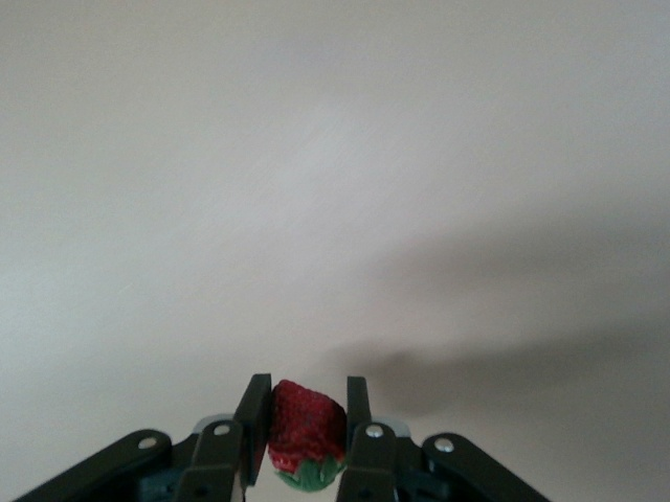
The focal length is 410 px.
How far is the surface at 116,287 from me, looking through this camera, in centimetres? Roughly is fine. 24 cm.
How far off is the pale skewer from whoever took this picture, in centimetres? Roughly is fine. I don't see a pale skewer.
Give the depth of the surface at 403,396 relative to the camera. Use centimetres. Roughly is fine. 20 cm.
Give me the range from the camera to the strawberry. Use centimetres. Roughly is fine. 14 cm.
